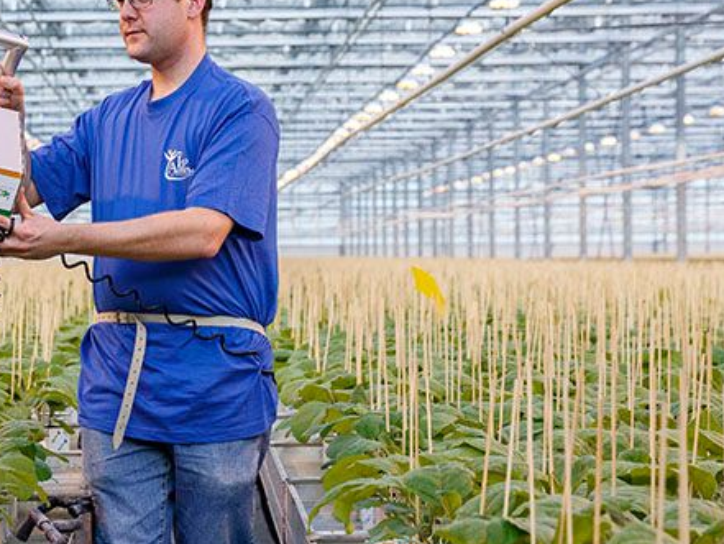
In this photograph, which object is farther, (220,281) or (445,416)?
(445,416)

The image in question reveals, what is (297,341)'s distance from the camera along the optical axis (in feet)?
22.5

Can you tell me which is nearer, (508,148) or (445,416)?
(445,416)

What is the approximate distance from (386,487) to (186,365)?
549 millimetres

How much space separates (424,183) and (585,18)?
1980cm

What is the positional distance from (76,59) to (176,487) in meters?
19.7

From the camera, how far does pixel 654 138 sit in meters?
37.0

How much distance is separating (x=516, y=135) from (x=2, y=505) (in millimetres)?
12072

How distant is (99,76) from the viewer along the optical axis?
24483 millimetres

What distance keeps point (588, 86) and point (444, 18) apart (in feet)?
35.7

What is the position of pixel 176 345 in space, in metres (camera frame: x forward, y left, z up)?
(2.54, 0.33, -0.13)

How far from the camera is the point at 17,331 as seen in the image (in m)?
5.90

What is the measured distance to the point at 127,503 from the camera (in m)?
2.54

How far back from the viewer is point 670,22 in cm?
1905

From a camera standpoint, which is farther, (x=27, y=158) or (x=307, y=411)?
(x=307, y=411)

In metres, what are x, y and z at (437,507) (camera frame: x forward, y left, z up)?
(2.65, -0.14, -0.43)

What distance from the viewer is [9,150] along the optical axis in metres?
2.18

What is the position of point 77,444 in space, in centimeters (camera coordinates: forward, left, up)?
(455, 92, -56)

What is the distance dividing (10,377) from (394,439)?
5.51ft

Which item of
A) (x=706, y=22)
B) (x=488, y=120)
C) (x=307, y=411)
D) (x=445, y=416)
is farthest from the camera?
(x=488, y=120)

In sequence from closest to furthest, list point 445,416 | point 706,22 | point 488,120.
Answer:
point 445,416, point 706,22, point 488,120

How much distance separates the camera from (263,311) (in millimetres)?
2683

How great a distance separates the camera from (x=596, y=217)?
4065cm
